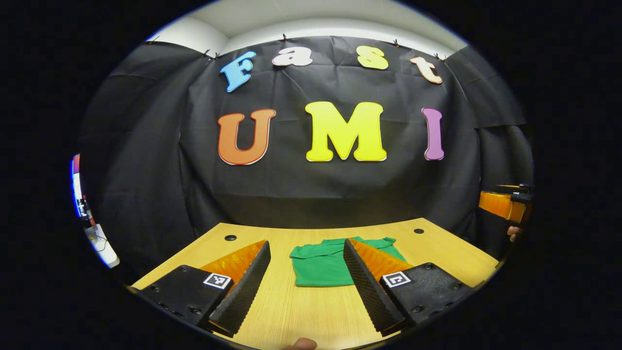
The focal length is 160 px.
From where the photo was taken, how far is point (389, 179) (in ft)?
1.96

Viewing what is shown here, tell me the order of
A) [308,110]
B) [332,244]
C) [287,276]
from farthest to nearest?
[308,110] → [332,244] → [287,276]

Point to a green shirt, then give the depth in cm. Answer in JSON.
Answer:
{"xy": [320, 266], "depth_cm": 38.6}

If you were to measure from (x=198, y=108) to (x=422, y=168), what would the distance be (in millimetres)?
1185

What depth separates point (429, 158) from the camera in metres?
0.57

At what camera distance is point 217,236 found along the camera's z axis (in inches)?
20.66

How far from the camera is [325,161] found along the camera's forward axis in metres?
0.62

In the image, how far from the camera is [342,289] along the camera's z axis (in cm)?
28.5

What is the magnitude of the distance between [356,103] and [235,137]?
56.9 centimetres

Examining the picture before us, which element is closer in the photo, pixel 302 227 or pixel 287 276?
pixel 287 276

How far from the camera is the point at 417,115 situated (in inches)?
21.98

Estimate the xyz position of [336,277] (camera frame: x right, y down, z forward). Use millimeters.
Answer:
(71, 298, 332)

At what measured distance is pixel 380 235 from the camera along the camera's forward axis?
0.55 m

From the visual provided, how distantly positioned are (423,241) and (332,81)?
88.4 cm

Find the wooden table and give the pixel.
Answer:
(301, 310)

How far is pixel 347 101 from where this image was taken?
23.42 inches

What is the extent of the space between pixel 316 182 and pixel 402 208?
1.430 feet

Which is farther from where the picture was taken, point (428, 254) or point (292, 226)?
point (292, 226)

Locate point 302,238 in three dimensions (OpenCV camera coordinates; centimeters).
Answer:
(-2.6, 26.9, 57.0)
